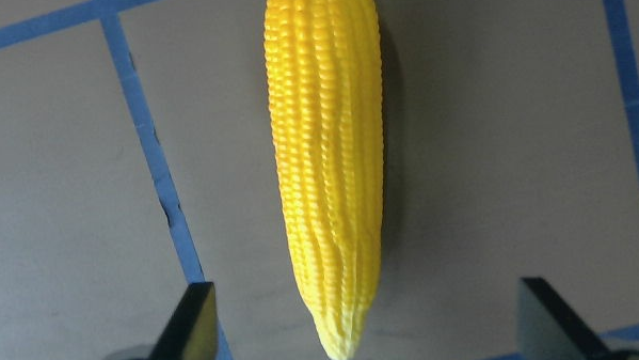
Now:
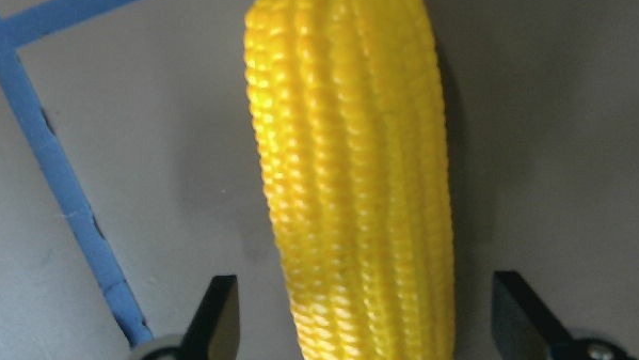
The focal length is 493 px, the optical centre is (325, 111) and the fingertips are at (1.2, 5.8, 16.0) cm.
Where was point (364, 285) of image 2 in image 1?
[323, 162]
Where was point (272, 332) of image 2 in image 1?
[267, 221]
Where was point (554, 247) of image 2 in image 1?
[459, 175]
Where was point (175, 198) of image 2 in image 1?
[209, 120]
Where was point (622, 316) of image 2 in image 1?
[506, 229]
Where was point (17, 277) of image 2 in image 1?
[98, 167]
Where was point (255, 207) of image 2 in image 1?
[260, 130]
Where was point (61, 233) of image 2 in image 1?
[131, 138]
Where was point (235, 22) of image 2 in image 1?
[259, 6]
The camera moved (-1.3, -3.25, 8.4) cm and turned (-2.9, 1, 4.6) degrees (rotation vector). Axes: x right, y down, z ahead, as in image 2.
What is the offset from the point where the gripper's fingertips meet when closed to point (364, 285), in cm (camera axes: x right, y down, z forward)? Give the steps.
In image 1: (323, 162)
Lens distortion: small
Without the rotation = (323, 162) rotated by (2.9, -1, -4.6) degrees = (318, 137)
Parallax in y = 137 - 285 = -148 px
Pixels from centre = 137 - 111 = 26 px
Depth = (focal length * move down - pixels from centre * move ahead) / parallax = (493 * (-3.25) - 26 * 8.4) / (-148) = (-1602.25 - 218.4) / (-148) = -1820.65 / (-148) = 12.3 cm
Right of the camera = (x - centre x) * depth / focal length = (364 - 325) * 12.3 / 493 = 1.0 cm
Down from the camera = (y - centre y) * depth / focal length = (285 - 111) * 12.3 / 493 = 4.3 cm
Offset = (right, down, depth) - fingertips = (1.0, 4.3, 12.3) - (1.2, 5.8, 16.0) = (-0.2, -1.5, -3.7) cm
If I closed now, would that point be between the fingertips? no
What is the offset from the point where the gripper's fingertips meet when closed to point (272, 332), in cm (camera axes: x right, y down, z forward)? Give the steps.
In image 1: (267, 221)
Lens distortion: small
Without the rotation = (267, 221) rotated by (2.9, -1, -4.6) degrees = (267, 200)
Parallax in y = 200 - 332 = -132 px
Pixels from centre = 200 - 111 = 89 px
Depth = (focal length * move down - pixels from centre * move ahead) / parallax = (493 * (-3.25) - 89 * 8.4) / (-132) = (-1602.25 - 747.6) / (-132) = -2349.85 / (-132) = 17.8 cm
Right of the camera = (x - centre x) * depth / focal length = (272 - 325) * 17.8 / 493 = -1.9 cm
Down from the camera = (y - centre y) * depth / focal length = (332 - 111) * 17.8 / 493 = 8.0 cm
Offset = (right, down, depth) - fingertips = (-1.9, 8.0, 17.8) - (1.2, 5.8, 16.0) = (-3.1, 2.2, 1.8) cm
If I closed now, would that point be between the fingertips? no
